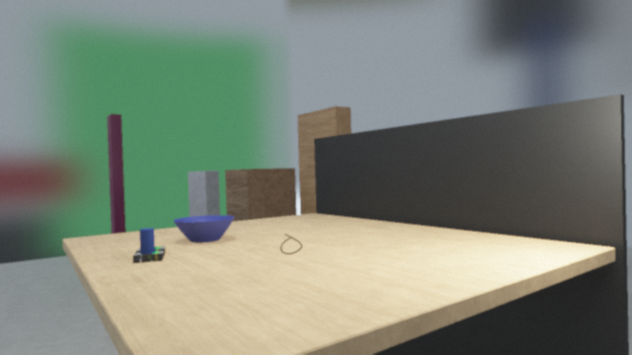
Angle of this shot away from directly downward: 89 deg
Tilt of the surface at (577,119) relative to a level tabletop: 90 deg
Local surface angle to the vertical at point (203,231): 35 deg
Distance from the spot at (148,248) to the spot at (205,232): 210 mm
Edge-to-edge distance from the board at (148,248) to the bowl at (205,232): 102 mm
